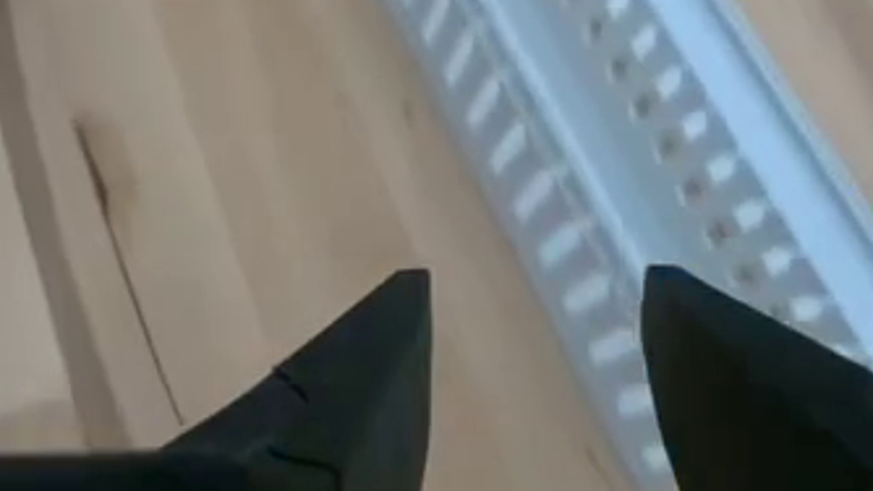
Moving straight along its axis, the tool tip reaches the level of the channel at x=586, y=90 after 15.8 centimeters.
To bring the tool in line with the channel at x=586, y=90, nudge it right.
